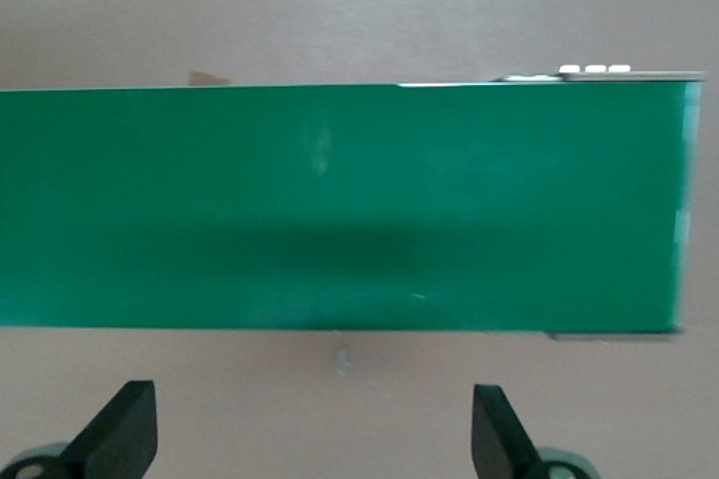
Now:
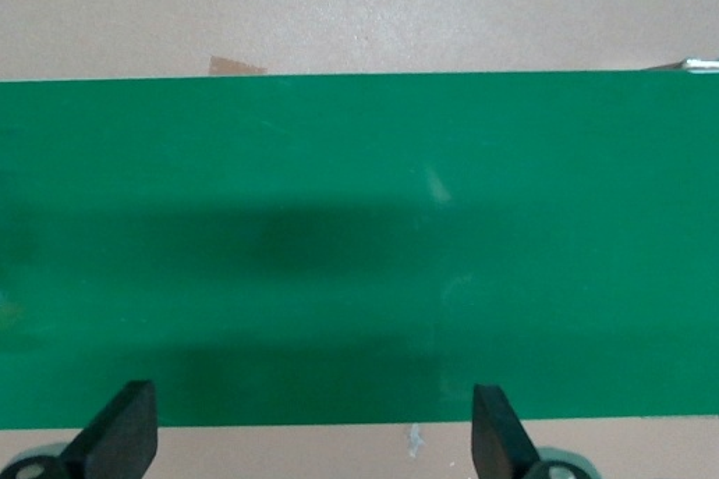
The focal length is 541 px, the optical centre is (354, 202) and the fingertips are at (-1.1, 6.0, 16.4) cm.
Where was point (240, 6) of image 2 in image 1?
[211, 35]
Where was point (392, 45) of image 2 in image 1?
[322, 62]
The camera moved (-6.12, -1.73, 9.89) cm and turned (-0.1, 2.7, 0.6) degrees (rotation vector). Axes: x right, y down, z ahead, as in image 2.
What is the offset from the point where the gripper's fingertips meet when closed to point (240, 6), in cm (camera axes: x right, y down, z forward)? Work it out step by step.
Same point in image 1: (211, 35)
Lens distortion: small
Corrected for the turn = (211, 35) rotated by (0.1, -2.7, -0.6) degrees = (181, 33)
Shift in x = 181 - 240 = -59 px
Pixels from centre = 181 - 354 = -173 px
Depth = (focal length * move right - pixels from centre * move ahead) / shift = (541 * (-6.12) - (-173) * 9.89) / (-59) = (-3310.92 - (-1710.97)) / (-59) = -1599.95 / (-59) = 27.1 cm
Right of the camera = (x - centre x) * depth / focal length = (240 - 354) * 27.1 / 541 = -5.7 cm
Down from the camera = (y - centre y) * depth / focal length = (6 - 202) * 27.1 / 541 = -9.8 cm
From the fingertips = (right, down, depth) - fingertips = (-5.7, -9.8, 27.1) - (-1.1, 6.0, 16.4) = (-4.6, -15.8, 10.7) cm
If I closed now, would that point be between the fingertips? no
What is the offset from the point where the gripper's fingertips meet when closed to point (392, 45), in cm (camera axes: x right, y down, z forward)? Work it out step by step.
Same point in image 1: (322, 62)
Lens distortion: small
Corrected for the turn = (322, 62) rotated by (0.1, -2.7, -0.6) degrees = (295, 61)
Shift in x = 295 - 392 = -97 px
Pixels from centre = 295 - 354 = -59 px
Depth = (focal length * move right - pixels from centre * move ahead) / shift = (541 * (-6.12) - (-59) * 9.89) / (-97) = (-3310.92 - (-583.51)) / (-97) = -2727.41 / (-97) = 28.1 cm
Right of the camera = (x - centre x) * depth / focal length = (392 - 354) * 28.1 / 541 = 2.0 cm
Down from the camera = (y - centre y) * depth / focal length = (45 - 202) * 28.1 / 541 = -8.2 cm
From the fingertips = (right, down, depth) - fingertips = (2.0, -8.2, 28.1) - (-1.1, 6.0, 16.4) = (3.1, -14.2, 11.7) cm
If I closed now, would that point be between the fingertips? no
